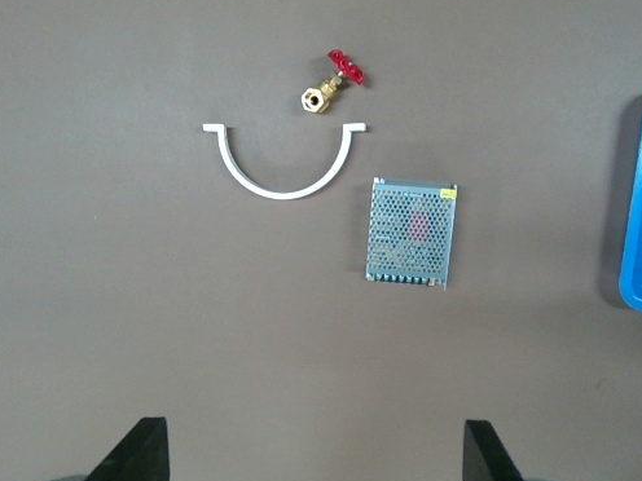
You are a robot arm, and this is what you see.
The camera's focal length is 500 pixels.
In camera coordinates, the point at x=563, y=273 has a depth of 24.4 inches.
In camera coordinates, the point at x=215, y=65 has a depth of 24.9 inches.
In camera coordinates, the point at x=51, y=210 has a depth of 27.0 inches.
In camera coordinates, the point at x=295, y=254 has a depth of 25.8 inches.
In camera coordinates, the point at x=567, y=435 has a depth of 25.7 inches.
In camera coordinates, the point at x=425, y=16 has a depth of 23.4 inches.
